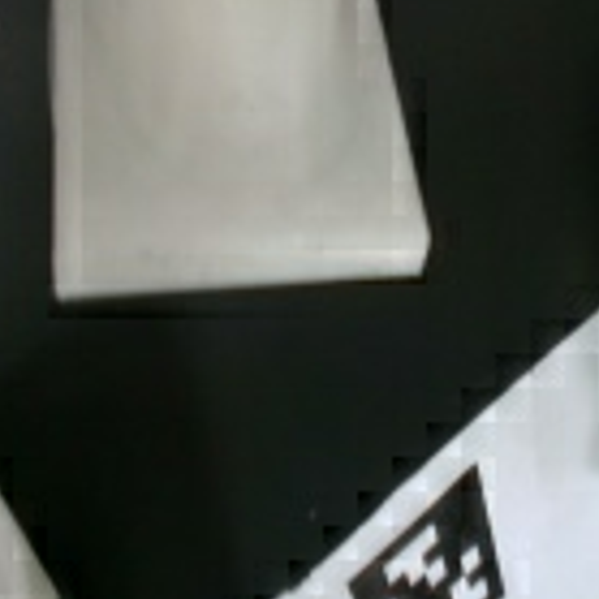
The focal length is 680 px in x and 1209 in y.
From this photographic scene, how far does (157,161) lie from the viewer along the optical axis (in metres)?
0.10

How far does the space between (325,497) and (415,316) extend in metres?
0.04

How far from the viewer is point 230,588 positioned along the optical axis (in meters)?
0.21

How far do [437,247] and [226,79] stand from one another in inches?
3.82

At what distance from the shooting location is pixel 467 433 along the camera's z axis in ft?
0.71

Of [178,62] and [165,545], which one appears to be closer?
[178,62]

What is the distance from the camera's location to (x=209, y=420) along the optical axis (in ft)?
0.61

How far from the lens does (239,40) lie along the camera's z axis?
0.10 meters

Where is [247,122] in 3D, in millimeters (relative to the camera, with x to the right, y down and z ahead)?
(-8, -15, 104)

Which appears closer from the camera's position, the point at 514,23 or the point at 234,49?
the point at 234,49

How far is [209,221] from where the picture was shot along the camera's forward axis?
0.10 metres

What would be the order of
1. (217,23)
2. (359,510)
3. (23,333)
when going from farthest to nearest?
(359,510)
(23,333)
(217,23)

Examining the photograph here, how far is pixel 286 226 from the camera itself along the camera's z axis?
105mm

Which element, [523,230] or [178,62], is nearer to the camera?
[178,62]

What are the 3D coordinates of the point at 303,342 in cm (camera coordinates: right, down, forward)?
(0.1, 0.7, 18.5)

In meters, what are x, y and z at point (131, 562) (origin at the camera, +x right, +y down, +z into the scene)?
(-0.047, 0.042, 0.197)

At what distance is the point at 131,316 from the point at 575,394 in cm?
14.5

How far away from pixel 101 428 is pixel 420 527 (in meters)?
0.10

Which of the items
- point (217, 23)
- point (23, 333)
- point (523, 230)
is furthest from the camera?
point (523, 230)

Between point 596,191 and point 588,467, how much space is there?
0.07m

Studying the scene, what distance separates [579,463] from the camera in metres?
0.24

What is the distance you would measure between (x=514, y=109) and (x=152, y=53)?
0.11 m

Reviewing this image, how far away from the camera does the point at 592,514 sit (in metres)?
0.25
